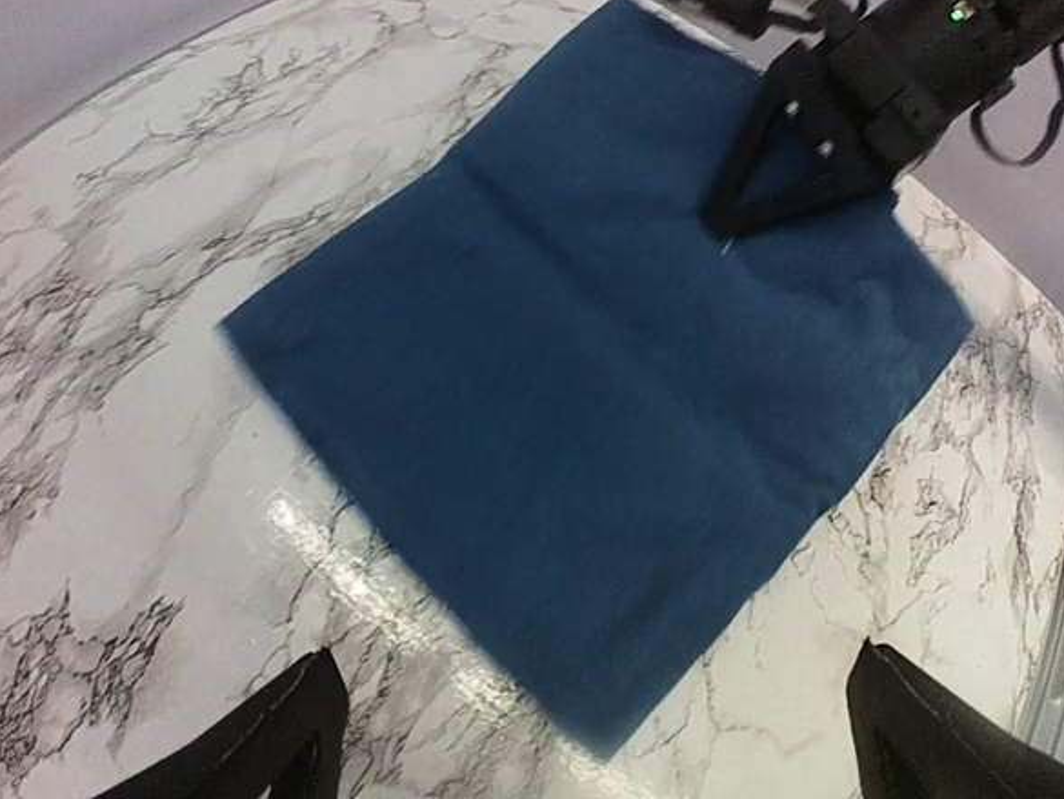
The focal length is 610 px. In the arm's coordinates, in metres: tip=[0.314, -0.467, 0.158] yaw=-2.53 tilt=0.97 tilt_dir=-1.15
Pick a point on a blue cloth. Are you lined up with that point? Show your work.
Blue cloth: pixel (593, 417)
Spot straight below the gripper: (499, 689)
Gap right in the picture ≈ 0.035 m
Gap up in the picture ≈ 0.114 m
Picture right, in the arm's axes = (cos(yaw), sin(yaw)) = (cos(-2.53), sin(-2.53)) = (-0.819, -0.574)
Picture up, in the arm's axes = (-sin(yaw), cos(yaw)) = (0.574, -0.819)
Move = gap right × picture right + gap up × picture up = 0.035 × (-0.819, -0.574) + 0.114 × (0.574, -0.819) = (0.037, -0.113) m
Goal = tip + move = (0.314, -0.467) + (0.037, -0.113) = (0.351, -0.580) m
Length of the move = √(0.037² + (-0.113)²) = 0.119 m
Lined up (within 0.02 m)? 0.119 ≥ 0.02, so no
